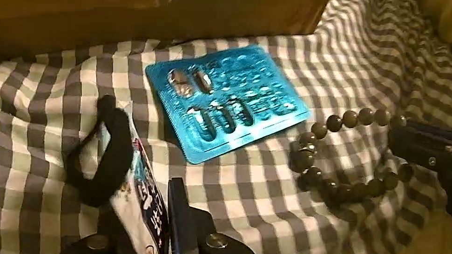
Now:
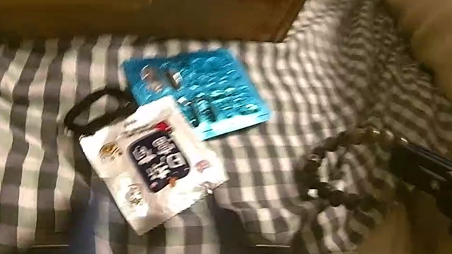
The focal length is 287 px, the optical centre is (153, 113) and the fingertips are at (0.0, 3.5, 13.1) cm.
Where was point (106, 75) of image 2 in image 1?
[130, 83]
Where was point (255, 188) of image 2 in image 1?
[299, 195]
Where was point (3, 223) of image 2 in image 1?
[24, 253]
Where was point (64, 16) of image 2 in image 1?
[79, 24]
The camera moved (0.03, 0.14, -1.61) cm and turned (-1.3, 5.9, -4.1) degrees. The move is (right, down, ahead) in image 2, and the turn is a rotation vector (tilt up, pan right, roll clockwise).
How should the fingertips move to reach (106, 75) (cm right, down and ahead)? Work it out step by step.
Match in image 1: (130, 83)
Lens distortion: small
With the camera's turn undone = (130, 83) rotated by (1.3, -5.9, 4.1) degrees = (102, 73)
Disparity in x = 102 - 106 = -4 px, too small to triangulate
Depth ~ 18.1 cm
Right of the camera = (x - centre x) * depth / focal length = (106 - 153) * 18.1 / 287 = -3.0 cm
Down from the camera = (y - centre y) * depth / focal length = (75 - 113) * 18.1 / 287 = -2.4 cm
Offset = (right, down, depth) - fingertips = (-3.0, -2.4, 18.1) - (0.0, 3.5, 13.1) = (-3.0, -5.9, 5.0) cm
Between the fingers? no
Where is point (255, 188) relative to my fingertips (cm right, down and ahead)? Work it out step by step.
Match in image 1: (299, 195)
Lens distortion: too large to triangulate
Depth ~ 17.2 cm
Right of the camera ~ 6.5 cm
Down from the camera ~ 4.8 cm
Offset = (right, down, depth) - fingertips = (6.5, 4.8, 17.2) - (0.0, 3.5, 13.1) = (6.5, 1.3, 4.1) cm
Between the fingers? no
